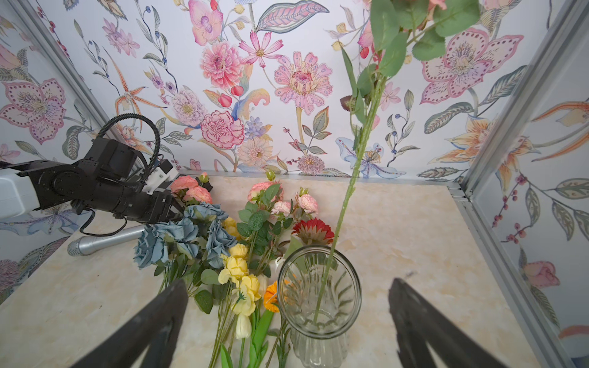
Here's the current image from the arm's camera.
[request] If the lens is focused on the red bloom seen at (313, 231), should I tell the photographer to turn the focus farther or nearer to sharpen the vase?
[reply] nearer
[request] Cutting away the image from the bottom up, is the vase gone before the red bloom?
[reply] yes
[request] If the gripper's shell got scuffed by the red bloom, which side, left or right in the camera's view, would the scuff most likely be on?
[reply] right
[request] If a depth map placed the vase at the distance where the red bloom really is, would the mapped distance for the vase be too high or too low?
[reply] too high
